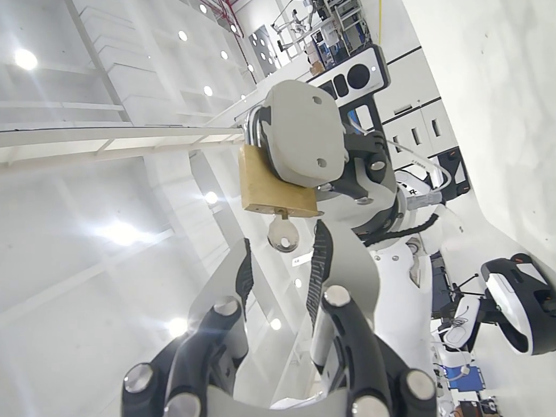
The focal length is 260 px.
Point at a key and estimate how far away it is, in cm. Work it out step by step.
Location: (283, 236)
Edges: (271, 222), (295, 249)
Size in pixels = √((295 − 271)² + (249 − 222)²) = 36 px
Physical size ≈ 1.8 cm
Distance from the camera = focal length × physical size / size in pixels = 260 × 1.8 / 36 = 13.0 cm
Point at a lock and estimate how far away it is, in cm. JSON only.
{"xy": [273, 185], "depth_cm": 12.6}
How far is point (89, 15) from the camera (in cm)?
311.3
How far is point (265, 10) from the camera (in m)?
5.055
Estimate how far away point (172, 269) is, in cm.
371.5
